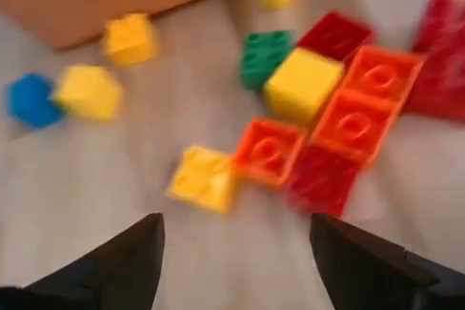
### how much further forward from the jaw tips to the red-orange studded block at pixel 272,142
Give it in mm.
71mm.

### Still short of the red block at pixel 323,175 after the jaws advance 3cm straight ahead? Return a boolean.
True

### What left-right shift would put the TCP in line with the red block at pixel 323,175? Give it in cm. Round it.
5cm to the right.

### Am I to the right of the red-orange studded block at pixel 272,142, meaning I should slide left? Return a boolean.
False

